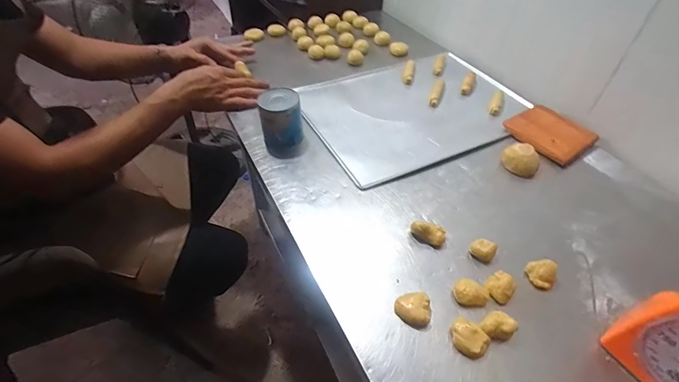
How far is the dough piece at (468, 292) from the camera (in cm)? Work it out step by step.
Edge pixels: (452, 293), (488, 293)
True size ≈ 4.5 cm
Size in the image = 488 - 452 = 36 px
Focal length ≈ 360 px
Depth = focal length * true size / size in the image = 360 * 4.5 / 36 = 45.0 cm
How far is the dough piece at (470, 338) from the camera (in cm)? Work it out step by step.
Edge pixels: (449, 328), (487, 349)
True size ≈ 4.8 cm
Size in the image = sqrt((487 - 449)^2 + (349 - 328)^2) = 43 px
Depth = focal length * true size / size in the image = 360 * 4.8 / 43 = 40.2 cm
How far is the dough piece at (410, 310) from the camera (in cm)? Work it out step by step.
Edge pixels: (417, 291), (417, 329)
True size ≈ 4.5 cm
Size in the image = 329 - 291 = 38 px
Depth = focal length * true size / size in the image = 360 * 4.5 / 38 = 42.6 cm
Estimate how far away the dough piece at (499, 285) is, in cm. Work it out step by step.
Edge pixels: (486, 278), (509, 300)
True size ≈ 4.1 cm
Size in the image = sqrt((509 - 486)^2 + (300 - 278)^2) = 32 px
Depth = focal length * true size / size in the image = 360 * 4.1 / 32 = 46.1 cm
